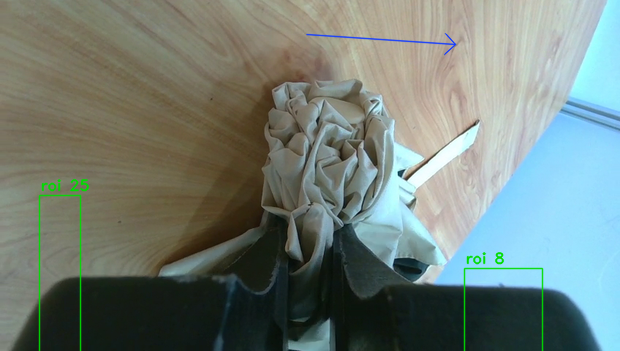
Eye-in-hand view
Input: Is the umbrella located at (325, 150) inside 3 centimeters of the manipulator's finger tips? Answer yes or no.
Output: No
